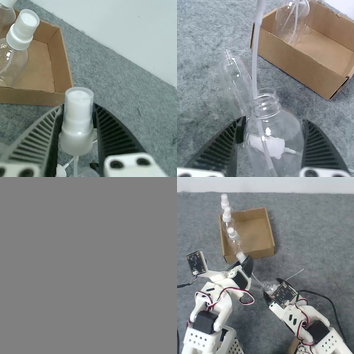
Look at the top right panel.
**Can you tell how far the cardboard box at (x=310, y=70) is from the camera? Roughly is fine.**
9 inches from the camera.

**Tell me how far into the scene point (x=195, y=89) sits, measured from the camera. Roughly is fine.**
Looks like 8 inches.

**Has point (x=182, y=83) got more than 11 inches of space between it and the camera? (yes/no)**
no

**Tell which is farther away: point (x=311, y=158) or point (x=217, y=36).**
Point (x=217, y=36) is the more distant one.

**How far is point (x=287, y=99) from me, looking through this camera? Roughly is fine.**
It's about 9 inches away.

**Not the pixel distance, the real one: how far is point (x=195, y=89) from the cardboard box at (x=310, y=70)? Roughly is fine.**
About 6 inches, straight-line.

